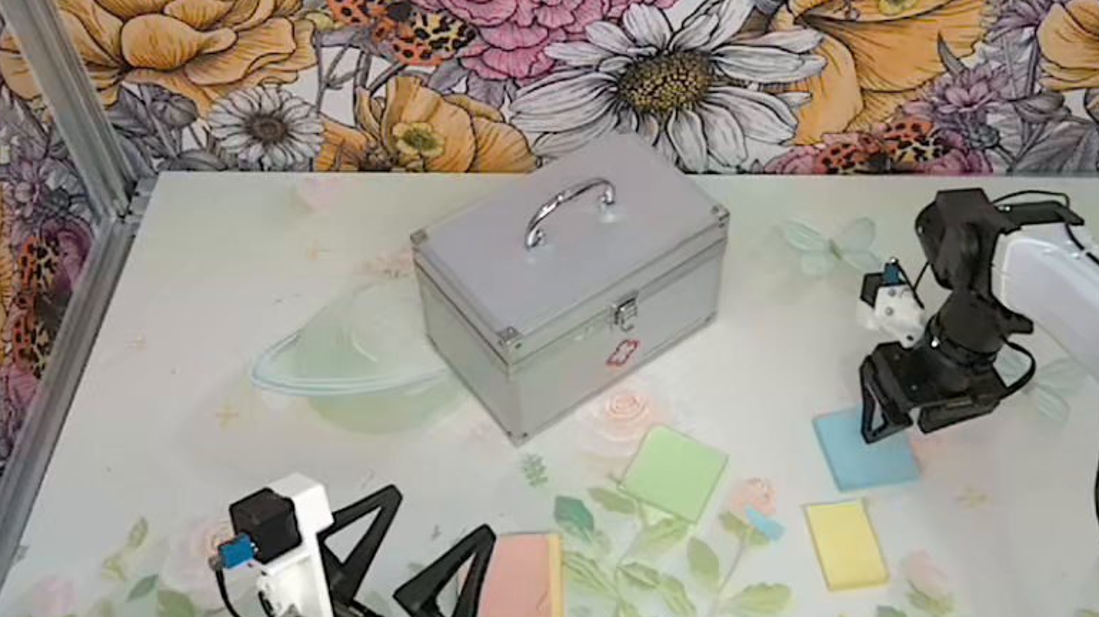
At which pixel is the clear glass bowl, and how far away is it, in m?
(375, 363), 1.080 m
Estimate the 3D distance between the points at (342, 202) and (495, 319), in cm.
40.1
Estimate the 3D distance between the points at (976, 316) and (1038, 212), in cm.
9.5
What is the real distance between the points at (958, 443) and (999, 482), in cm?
5.0
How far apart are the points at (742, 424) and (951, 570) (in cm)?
22.8
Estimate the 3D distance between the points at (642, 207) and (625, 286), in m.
0.090
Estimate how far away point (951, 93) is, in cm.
119.2
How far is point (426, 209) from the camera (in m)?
1.224
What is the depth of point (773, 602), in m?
0.926
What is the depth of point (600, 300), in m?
0.944
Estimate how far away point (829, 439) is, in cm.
102.0
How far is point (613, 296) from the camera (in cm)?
96.1
